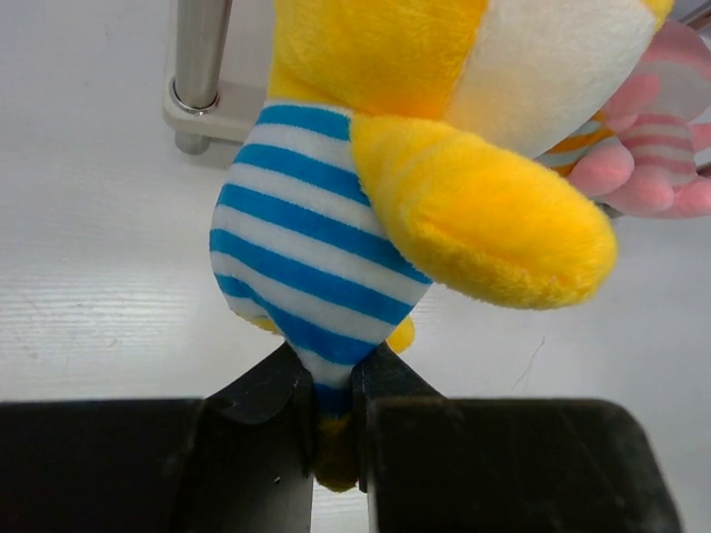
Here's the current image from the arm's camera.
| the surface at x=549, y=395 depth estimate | 42 centimetres. |
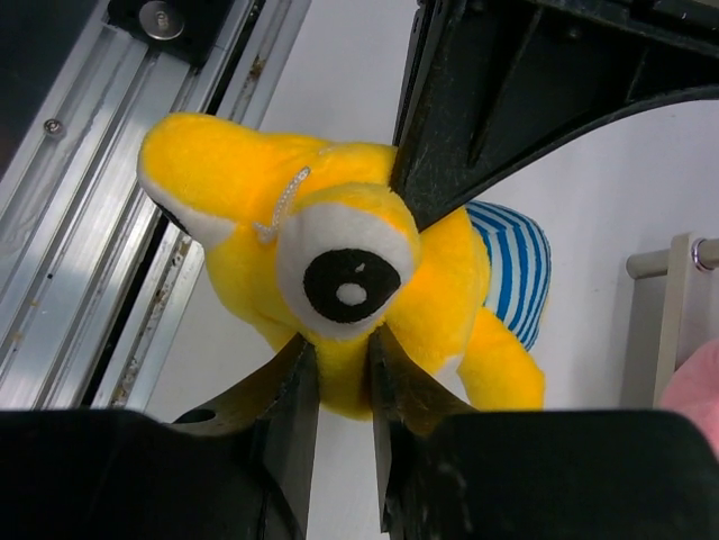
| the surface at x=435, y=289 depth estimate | 15 centimetres. |
